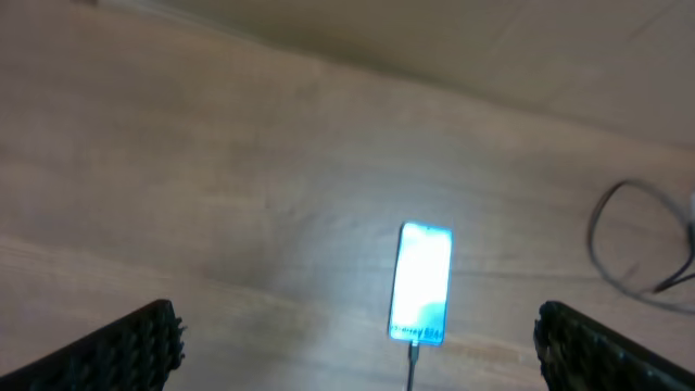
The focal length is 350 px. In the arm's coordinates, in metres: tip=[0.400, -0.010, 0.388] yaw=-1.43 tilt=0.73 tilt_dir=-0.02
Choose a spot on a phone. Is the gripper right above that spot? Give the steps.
Phone: at (424, 261)
Going straight down, the gripper lands at: (305, 297)
Error right in the picture ≈ 0.164 m
Error up in the picture ≈ 0.050 m
Picture right, in the arm's axes = (cos(yaw), sin(yaw)) = (cos(-1.43), sin(-1.43)) = (0.140, -0.990)
Picture up, in the arm's axes = (-sin(yaw), cos(yaw)) = (0.990, 0.140)
Move = error right × picture right + error up × picture up = 0.164 × (0.140, -0.990) + 0.050 × (0.990, 0.140) = (0.072, -0.155) m
New position = tip + move = (0.400, -0.010) + (0.072, -0.155) = (0.472, -0.165) m
Length of the move = √(0.072² + (-0.155)²) = 0.171 m
Lined up (within 0.02 m)? 0.171 ≥ 0.02, so no
